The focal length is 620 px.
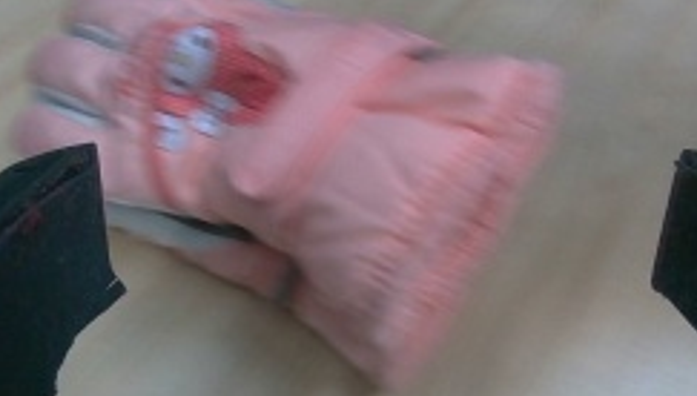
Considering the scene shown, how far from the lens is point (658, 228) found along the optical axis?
10.85 inches

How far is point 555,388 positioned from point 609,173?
11.0 cm

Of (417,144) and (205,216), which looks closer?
(417,144)

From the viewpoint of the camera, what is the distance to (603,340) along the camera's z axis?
245 millimetres

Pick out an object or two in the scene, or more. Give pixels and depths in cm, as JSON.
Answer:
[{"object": "glove", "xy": [319, 139], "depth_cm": 17.9}]

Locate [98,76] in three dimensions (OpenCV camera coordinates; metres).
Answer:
(-0.087, -0.043, 0.212)

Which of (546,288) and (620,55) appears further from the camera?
(620,55)

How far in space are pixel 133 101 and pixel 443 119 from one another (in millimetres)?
104

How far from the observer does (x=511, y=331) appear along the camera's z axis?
0.245 m

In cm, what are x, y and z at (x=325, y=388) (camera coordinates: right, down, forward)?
(-0.8, 6.8, 22.8)

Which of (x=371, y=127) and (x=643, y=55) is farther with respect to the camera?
(x=643, y=55)

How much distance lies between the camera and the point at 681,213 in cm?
9.1

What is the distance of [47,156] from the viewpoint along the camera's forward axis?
0.085 m

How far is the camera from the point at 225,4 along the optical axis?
21.1 centimetres

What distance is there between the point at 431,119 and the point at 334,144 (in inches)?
1.13

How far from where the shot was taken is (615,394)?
0.763 ft

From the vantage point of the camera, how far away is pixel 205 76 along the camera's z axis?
197 mm

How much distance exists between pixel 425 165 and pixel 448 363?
0.097 meters
